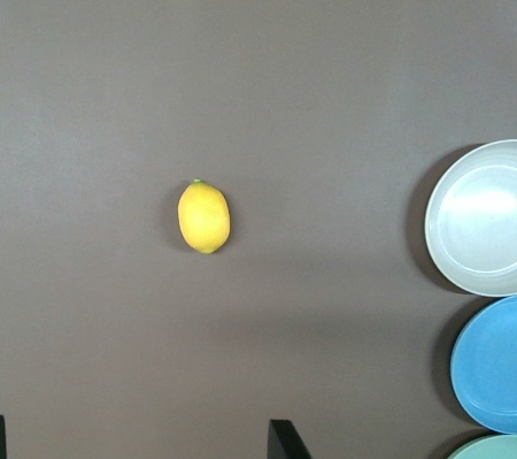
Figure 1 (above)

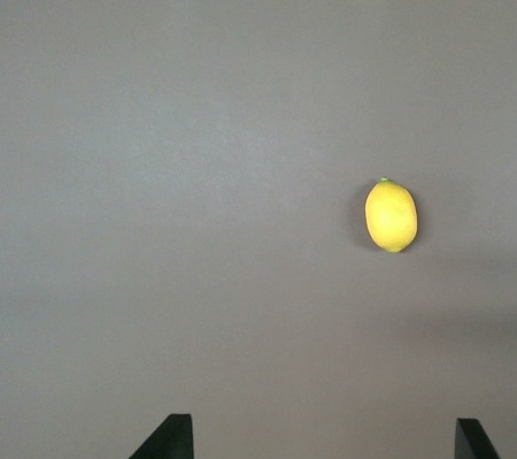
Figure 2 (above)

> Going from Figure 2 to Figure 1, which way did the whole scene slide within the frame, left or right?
left
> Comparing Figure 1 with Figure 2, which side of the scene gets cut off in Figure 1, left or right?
left
